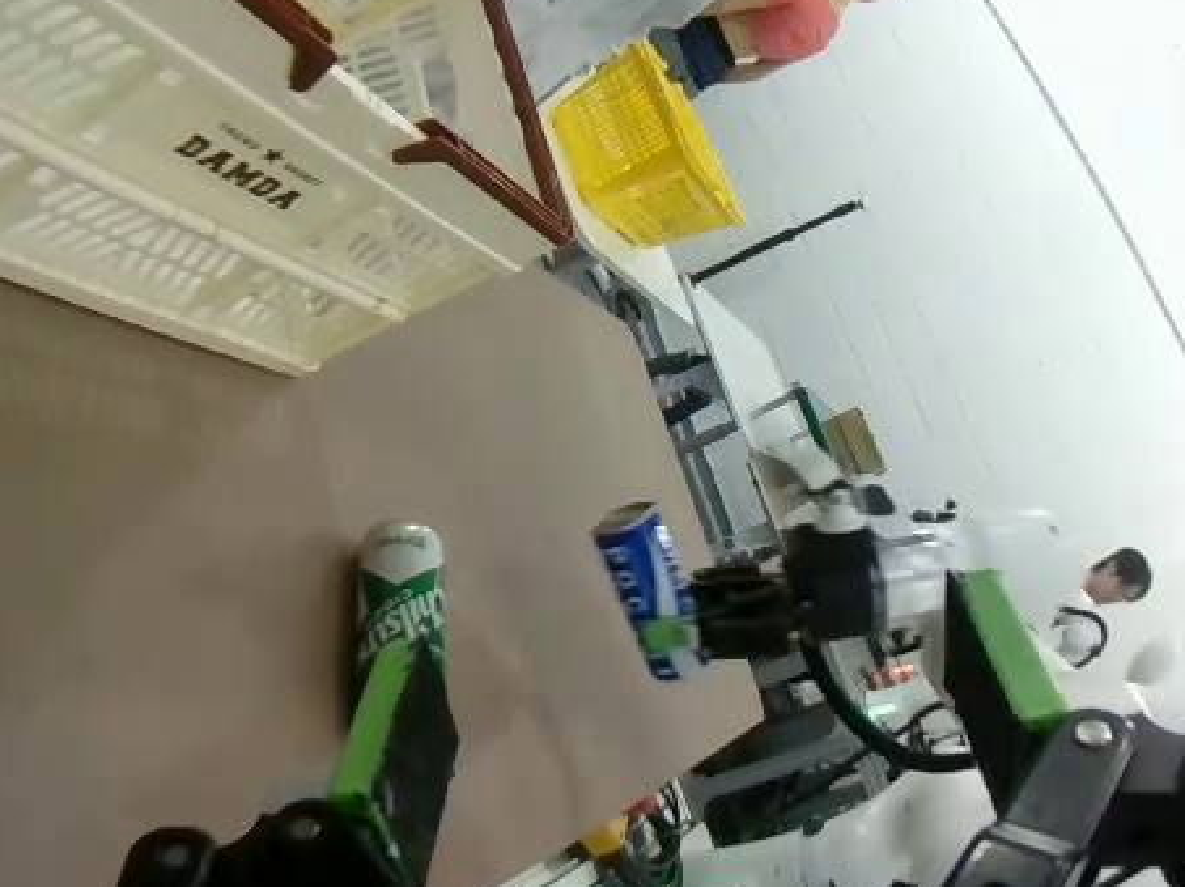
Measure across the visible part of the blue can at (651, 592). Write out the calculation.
Real size: about 5.0 cm
Edges: (624, 604), (687, 578)
Size in the image = sqrt((687 - 624)^2 + (604 - 578)^2) = 68 px
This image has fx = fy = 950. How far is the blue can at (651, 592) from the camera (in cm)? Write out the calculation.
Depth = focal length * real size / size in the image = 950 * 5.0 / 68 = 69.9 cm
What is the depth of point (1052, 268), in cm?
428.7
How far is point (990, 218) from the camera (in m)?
4.450
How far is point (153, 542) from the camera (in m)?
0.403
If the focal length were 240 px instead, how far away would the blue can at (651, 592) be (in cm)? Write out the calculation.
Depth = focal length * real size / size in the image = 240 * 5.0 / 68 = 17.6 cm
